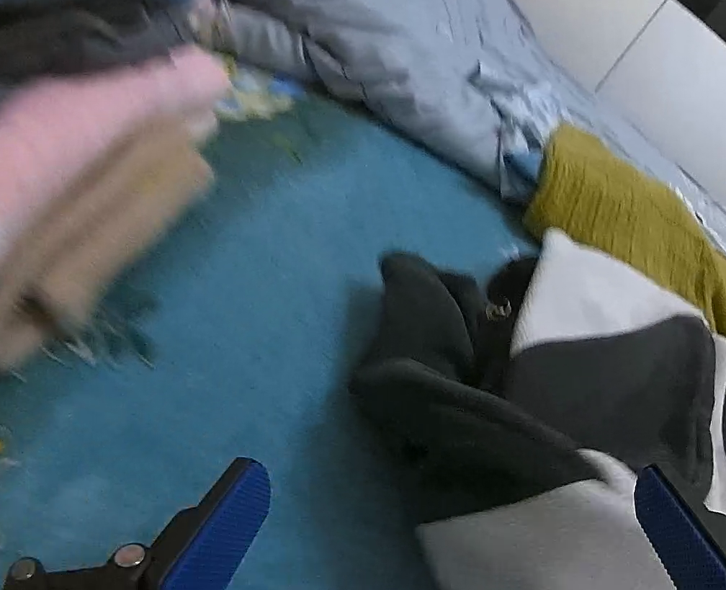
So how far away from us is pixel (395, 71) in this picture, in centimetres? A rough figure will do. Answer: 45 centimetres
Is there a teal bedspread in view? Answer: Yes
